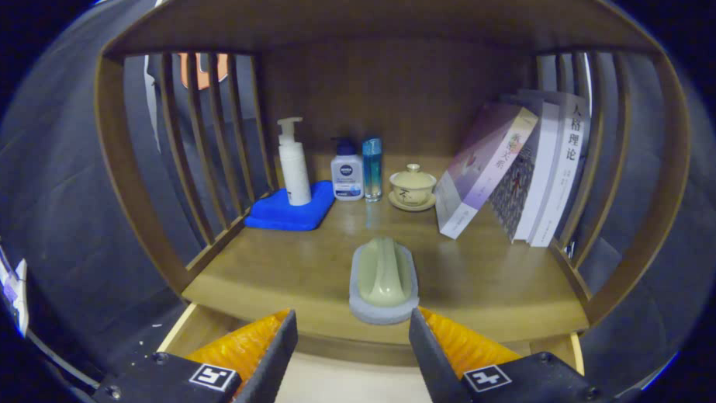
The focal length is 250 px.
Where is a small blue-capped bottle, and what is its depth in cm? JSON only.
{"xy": [347, 175], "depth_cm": 46.0}
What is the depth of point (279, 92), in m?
0.427
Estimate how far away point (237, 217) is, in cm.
41.5
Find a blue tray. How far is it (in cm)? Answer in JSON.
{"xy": [288, 212], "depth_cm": 41.2}
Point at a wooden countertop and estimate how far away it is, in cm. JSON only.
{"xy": [288, 272], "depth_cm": 30.9}
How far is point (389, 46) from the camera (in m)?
0.342
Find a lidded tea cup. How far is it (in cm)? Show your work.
Pixel: (413, 185)
Edge pixels: (390, 185), (433, 188)
Span in the image = sqrt((433 - 390)^2 + (188 - 185)^2) = 43 px
Actual span: about 7.5 cm
Depth = focal length * actual span / span in the image = 250 * 7.5 / 43 = 43.6 cm
